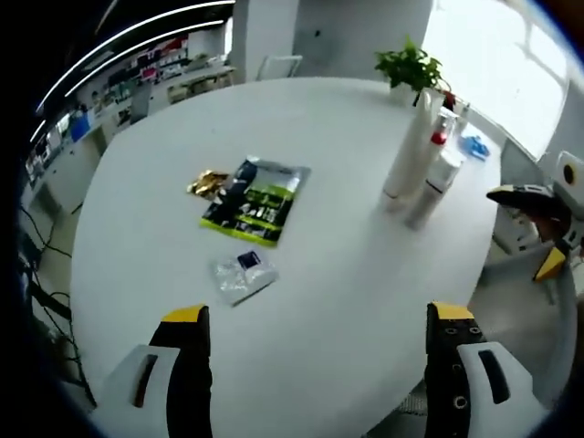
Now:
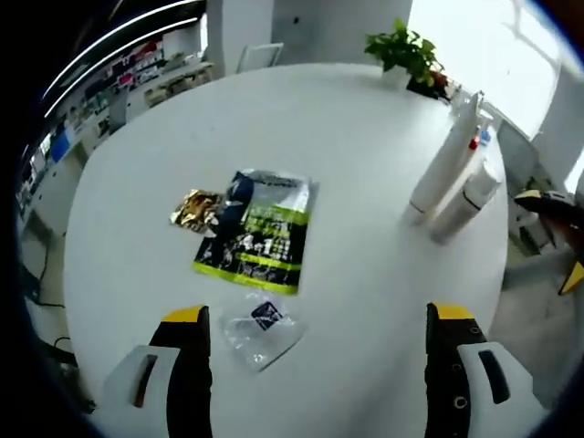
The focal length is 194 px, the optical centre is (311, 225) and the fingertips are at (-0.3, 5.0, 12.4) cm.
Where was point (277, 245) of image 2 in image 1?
[268, 211]
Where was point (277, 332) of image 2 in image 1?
[256, 273]
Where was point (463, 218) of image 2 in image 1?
[428, 202]
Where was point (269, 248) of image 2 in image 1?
[261, 213]
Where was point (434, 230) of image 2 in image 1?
[406, 215]
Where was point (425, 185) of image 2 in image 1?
[393, 173]
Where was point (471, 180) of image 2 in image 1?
[434, 168]
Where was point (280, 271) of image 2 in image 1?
[266, 230]
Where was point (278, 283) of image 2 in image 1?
[263, 238]
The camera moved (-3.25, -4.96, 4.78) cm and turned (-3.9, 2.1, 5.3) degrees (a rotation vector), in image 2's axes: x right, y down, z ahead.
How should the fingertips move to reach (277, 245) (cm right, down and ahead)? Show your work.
Match in image 1: (268, 211)
Lens distortion: small
With the camera's turn undone = (268, 211) rotated by (3.9, -2.1, -5.3) degrees = (258, 202)
Parallax in y = 202 - 245 = -43 px
Pixels from centre = 202 - 225 = -23 px
Depth = (focal length * move down - pixels from centre * move ahead) / parallax = (194 * (-4.96) - (-23) * 4.78) / (-43) = (-962.24 - (-109.94)) / (-43) = -852.3 / (-43) = 19.8 cm
Right of the camera = (x - centre x) * depth / focal length = (277 - 311) * 19.8 / 194 = -3.5 cm
Down from the camera = (y - centre y) * depth / focal length = (245 - 225) * 19.8 / 194 = 2.0 cm
Offset = (right, down, depth) - fingertips = (-3.5, 2.0, 19.8) - (-0.3, 5.0, 12.4) = (-3.2, -3.0, 7.4) cm
Would closing now pinch that exact spot? no
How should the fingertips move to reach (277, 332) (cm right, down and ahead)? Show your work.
Match in image 1: (256, 273)
Lens distortion: too large to triangulate
Depth by eye: about 15.4 cm
Right of the camera: about -3.0 cm
Down from the camera: about 9.7 cm
Offset = (right, down, depth) - fingertips = (-3.0, 9.7, 15.4) - (-0.3, 5.0, 12.4) = (-2.7, 4.7, 3.0) cm
Would closing now pinch that exact spot? no
